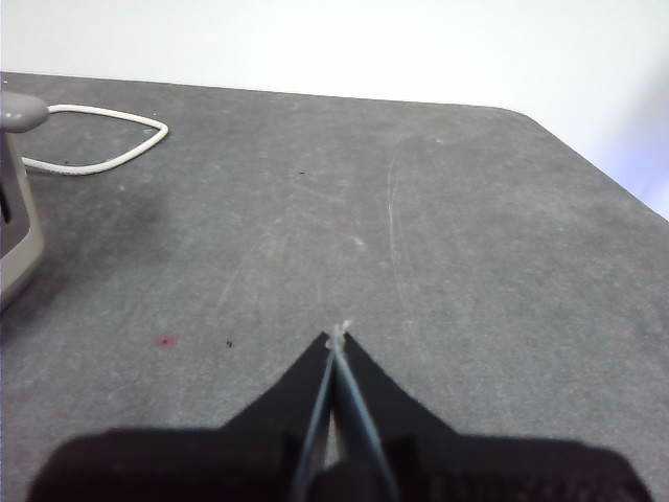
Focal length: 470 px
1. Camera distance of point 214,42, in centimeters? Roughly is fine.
68
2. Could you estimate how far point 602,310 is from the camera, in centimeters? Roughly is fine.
35
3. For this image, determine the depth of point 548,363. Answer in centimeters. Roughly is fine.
30
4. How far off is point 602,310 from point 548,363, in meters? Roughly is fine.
0.09
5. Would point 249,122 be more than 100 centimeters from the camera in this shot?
no
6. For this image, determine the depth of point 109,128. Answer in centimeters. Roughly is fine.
54
